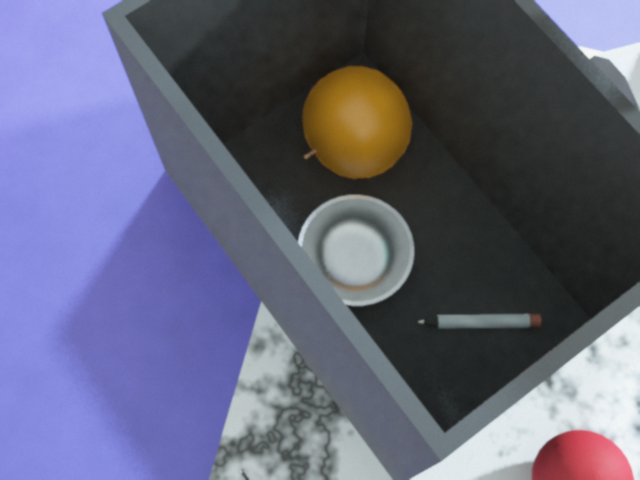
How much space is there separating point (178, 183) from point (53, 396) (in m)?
0.181

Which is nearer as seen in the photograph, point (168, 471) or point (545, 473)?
point (545, 473)

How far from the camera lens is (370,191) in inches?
26.85

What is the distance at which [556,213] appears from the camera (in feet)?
1.956

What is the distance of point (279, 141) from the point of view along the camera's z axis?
0.695 m

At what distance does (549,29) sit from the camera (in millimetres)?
480

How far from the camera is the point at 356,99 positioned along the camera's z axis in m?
0.615

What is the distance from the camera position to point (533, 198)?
2.010ft

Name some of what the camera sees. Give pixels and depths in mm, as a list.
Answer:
- bowl [359, 247]: 663 mm

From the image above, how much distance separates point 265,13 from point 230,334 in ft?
0.769

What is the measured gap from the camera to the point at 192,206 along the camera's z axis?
0.673 metres

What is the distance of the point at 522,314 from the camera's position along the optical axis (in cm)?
64.4

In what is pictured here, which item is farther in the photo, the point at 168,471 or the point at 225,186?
the point at 168,471

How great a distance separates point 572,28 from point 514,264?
0.220m

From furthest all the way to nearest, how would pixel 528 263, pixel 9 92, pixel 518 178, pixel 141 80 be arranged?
pixel 9 92 → pixel 528 263 → pixel 518 178 → pixel 141 80

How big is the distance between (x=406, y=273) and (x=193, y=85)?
0.203 metres

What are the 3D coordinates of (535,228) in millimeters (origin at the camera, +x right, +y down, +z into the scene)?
(159, -8, 639)

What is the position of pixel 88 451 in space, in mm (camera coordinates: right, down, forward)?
(-165, 151, 619)
